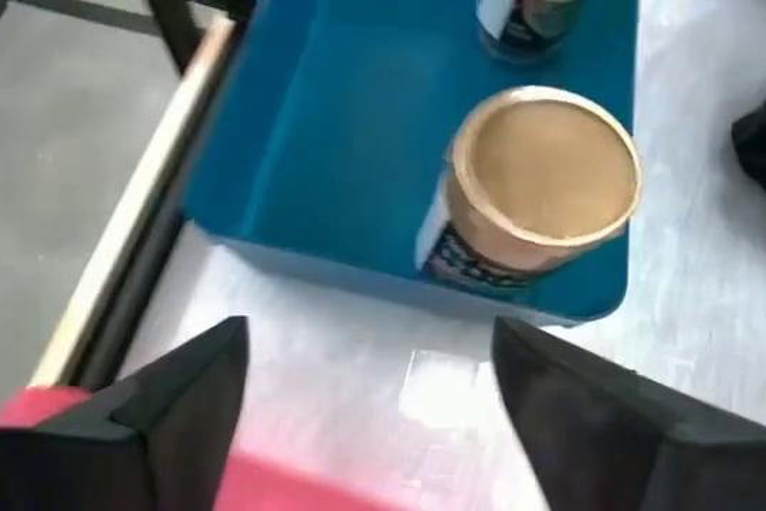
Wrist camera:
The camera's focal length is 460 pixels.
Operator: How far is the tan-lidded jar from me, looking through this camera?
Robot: approx. 141 mm
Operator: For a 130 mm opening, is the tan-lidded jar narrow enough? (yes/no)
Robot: yes
